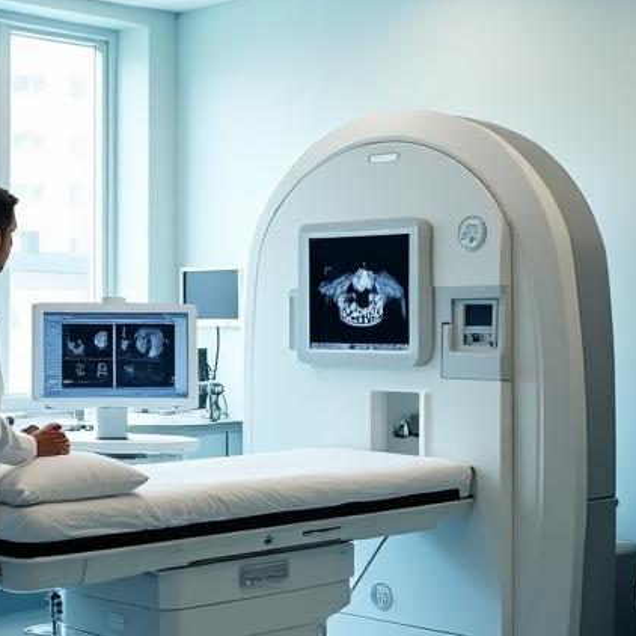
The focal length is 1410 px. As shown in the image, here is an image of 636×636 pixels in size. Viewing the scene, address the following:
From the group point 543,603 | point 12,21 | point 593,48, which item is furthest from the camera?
point 12,21

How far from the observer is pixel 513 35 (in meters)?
5.81

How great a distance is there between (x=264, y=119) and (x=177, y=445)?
2266 mm

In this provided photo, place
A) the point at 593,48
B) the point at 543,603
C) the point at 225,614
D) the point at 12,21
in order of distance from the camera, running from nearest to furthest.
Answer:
1. the point at 225,614
2. the point at 543,603
3. the point at 593,48
4. the point at 12,21

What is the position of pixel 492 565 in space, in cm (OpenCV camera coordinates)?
(57, 82, 470)

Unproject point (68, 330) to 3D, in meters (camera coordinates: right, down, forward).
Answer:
(-0.92, 0.05, 5.15)

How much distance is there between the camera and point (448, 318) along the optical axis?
4.88 metres

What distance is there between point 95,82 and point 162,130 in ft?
1.44

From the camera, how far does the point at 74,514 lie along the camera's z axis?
336cm

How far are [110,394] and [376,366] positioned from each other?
3.25ft

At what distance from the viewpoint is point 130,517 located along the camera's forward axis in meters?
3.49

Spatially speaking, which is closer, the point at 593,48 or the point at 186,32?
the point at 593,48

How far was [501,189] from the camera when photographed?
4.77m

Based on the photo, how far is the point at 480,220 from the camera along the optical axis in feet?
15.7

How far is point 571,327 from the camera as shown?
4.66 m

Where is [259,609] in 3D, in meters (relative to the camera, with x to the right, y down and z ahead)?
(-0.16, 0.82, 3.93)

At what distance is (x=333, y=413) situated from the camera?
5186 mm

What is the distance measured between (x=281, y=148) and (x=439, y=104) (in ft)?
3.03

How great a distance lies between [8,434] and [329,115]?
11.6 ft

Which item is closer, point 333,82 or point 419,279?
point 419,279

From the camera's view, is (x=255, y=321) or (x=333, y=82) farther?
(x=333, y=82)

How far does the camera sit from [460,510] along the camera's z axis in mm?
4690

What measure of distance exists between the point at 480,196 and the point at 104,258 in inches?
111
